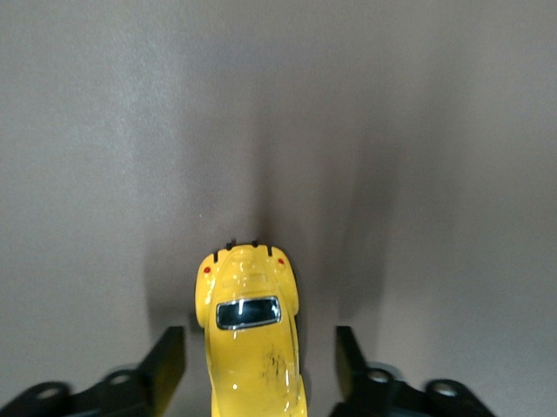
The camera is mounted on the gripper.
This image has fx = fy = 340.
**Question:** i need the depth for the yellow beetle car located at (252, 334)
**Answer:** 13.6 cm

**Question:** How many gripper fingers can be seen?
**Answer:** Two fingers

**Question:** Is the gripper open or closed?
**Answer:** It's open

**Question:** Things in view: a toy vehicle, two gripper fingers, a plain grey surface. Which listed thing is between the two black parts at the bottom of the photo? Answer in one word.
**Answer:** vehicle

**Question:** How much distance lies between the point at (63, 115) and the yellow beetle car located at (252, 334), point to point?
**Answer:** 11.8 cm

